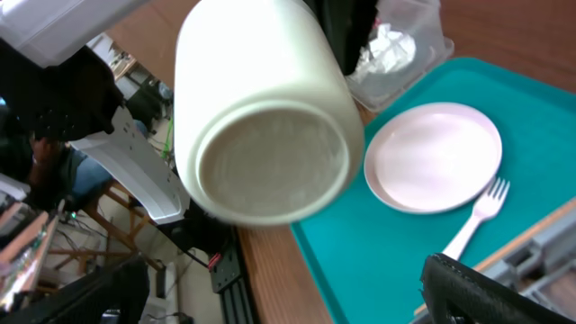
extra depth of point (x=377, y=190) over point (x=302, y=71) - 14.7 inches
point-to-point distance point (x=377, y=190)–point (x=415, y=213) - 2.6 inches
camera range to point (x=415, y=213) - 15.8 inches
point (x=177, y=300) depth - 80.8 inches
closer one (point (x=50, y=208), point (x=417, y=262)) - Point (x=417, y=262)
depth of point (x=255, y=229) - 23.4 inches
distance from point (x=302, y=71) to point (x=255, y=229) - 21.6 inches
